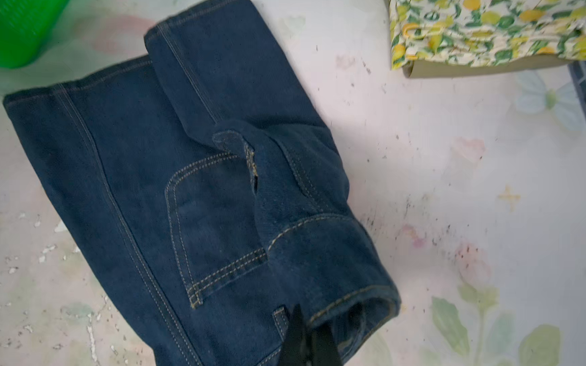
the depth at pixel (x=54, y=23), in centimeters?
36.4 cm.
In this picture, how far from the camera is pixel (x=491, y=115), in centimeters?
29.2 cm.
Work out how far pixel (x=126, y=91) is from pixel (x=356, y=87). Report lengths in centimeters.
30.4 cm.
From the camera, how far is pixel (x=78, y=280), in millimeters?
255 mm.
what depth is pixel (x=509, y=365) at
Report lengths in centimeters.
21.1 cm.
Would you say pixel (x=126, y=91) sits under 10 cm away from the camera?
No.
